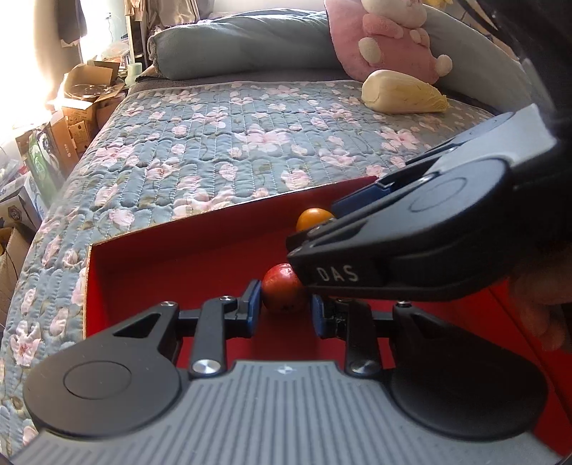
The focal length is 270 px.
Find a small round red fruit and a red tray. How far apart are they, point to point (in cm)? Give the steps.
Small round red fruit: pixel (285, 294), depth ≈ 13.0 cm
Red tray: pixel (191, 260), depth ≈ 18.4 cm
Difference in the image plane ≈ 6.8 cm
Depth difference = 18.4 - 13.0 = 5.4 cm
Distance = √(difference in the image plane² + depth difference²) = √(6.8² + 5.4²) = 8.7 cm
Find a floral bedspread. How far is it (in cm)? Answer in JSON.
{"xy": [173, 154], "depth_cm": 29.3}
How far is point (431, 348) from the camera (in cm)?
6.3
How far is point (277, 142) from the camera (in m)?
0.324
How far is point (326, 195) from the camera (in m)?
0.215
